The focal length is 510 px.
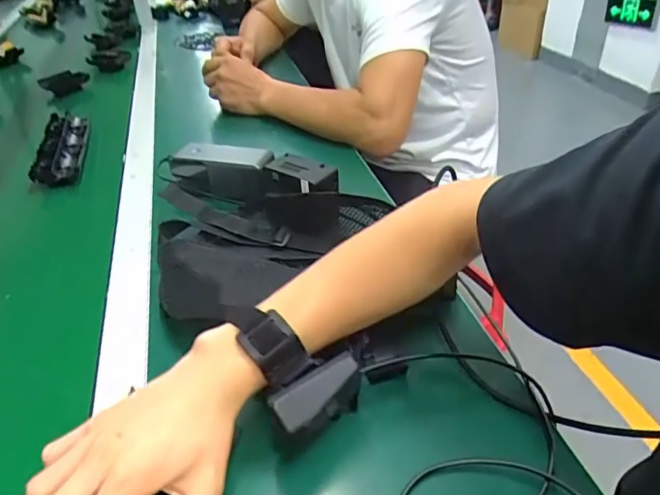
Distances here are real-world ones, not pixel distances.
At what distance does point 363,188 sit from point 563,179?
1.622 feet

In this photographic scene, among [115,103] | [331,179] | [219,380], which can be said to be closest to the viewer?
[219,380]

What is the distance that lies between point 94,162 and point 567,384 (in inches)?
27.66

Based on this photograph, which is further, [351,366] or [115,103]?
[115,103]

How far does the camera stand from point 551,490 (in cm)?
33.7

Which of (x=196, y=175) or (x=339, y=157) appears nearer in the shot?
(x=196, y=175)

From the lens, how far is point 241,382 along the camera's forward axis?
353mm

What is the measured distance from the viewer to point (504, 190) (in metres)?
0.353

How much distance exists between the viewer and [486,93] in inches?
38.85

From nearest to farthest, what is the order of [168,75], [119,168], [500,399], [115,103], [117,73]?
1. [500,399]
2. [119,168]
3. [115,103]
4. [117,73]
5. [168,75]

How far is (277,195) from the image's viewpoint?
1.888 ft

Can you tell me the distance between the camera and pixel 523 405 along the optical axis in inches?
15.78

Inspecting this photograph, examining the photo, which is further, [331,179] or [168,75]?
[168,75]

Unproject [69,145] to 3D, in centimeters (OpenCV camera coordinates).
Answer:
(-41.0, -16.1, 80.9)

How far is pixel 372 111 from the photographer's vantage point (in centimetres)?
75.7

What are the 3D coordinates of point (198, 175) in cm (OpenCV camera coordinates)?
(-16.9, -9.3, 66.4)

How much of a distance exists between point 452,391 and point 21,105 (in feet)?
4.371

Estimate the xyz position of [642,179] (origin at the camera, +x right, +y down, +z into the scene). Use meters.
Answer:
(0.156, -0.034, 0.258)

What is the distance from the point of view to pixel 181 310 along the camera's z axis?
45.2cm

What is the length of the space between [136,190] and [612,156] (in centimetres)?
57.7

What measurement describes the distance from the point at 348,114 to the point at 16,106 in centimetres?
101.0

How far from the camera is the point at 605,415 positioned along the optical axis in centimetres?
50.1

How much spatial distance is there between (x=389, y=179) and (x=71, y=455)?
2.532 ft
